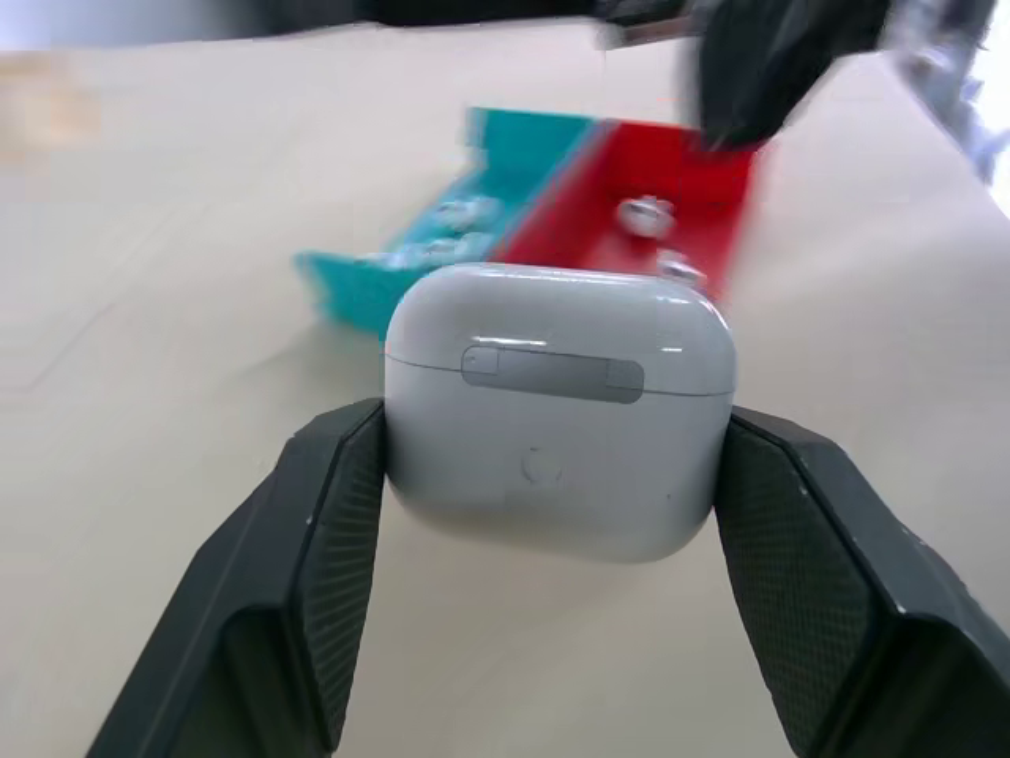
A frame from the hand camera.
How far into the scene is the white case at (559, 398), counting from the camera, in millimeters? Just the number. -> 89
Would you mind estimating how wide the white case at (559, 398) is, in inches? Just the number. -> 2.0
